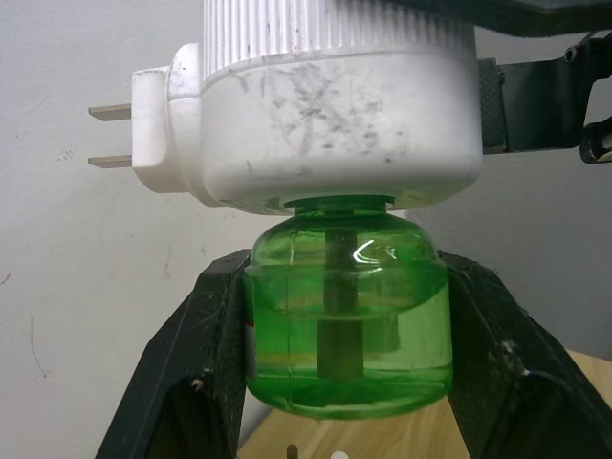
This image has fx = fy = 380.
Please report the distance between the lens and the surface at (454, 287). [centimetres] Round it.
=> Roughly 7 centimetres from the viewpoint.
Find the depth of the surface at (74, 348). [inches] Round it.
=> 7 inches from the camera.
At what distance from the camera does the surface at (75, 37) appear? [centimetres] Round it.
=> That's 16 centimetres.
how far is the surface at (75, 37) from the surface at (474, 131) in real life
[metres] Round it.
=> Approximately 0.18 metres.
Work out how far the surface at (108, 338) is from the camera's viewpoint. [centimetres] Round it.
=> Roughly 20 centimetres.
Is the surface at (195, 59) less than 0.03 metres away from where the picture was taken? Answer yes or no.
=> No.
